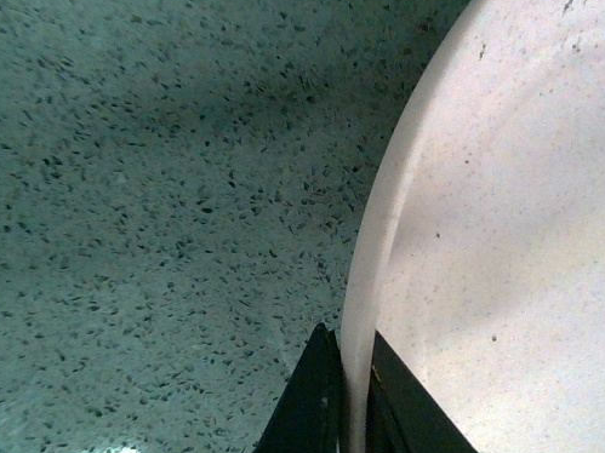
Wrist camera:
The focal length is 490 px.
The spot at pixel (410, 80) sits 6.1 inches from the camera.
The spot at pixel (247, 382) lies at roughly 6.1 inches from the camera.
The camera sees the spot at pixel (534, 284) at a depth of 5.4 inches.
The spot at pixel (568, 443) has a depth from the camera of 6.0 inches.
Between the spot at pixel (530, 287) and the spot at pixel (440, 435), the object deeper in the scene is the spot at pixel (530, 287).
The z-distance from the camera to the spot at pixel (424, 382) is 4.9 inches.
